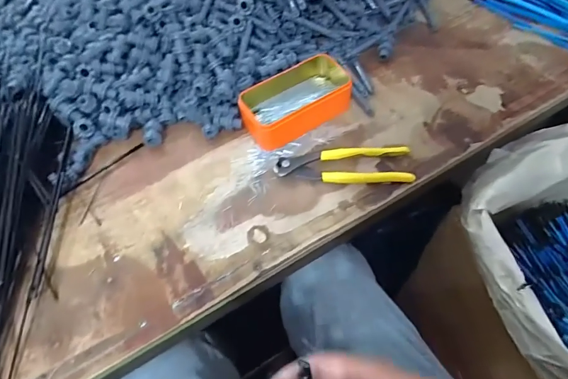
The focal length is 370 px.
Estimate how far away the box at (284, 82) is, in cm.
50.9
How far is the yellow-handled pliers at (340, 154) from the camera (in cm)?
45.7
